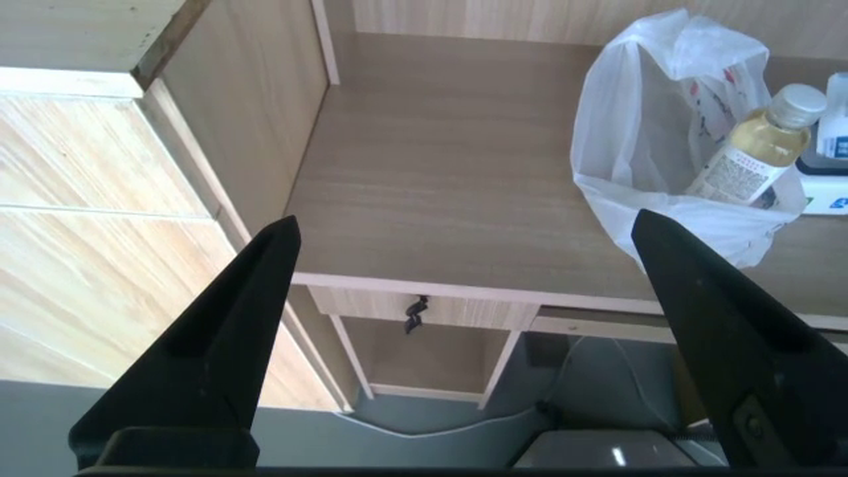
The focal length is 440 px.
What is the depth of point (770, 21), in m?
0.663
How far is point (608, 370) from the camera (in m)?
1.120
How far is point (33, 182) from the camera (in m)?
0.359
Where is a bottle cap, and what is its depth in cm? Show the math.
Location: (799, 104)
Endpoints: (797, 84), (797, 127)
Span in the image = 127 - 84 = 43 px
Real span ≈ 3.9 cm
Distance from the camera = focal length · real span / span in the image = 440 · 3.9 / 43 = 39.9 cm
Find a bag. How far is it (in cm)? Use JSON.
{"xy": [676, 85], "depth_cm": 57.0}
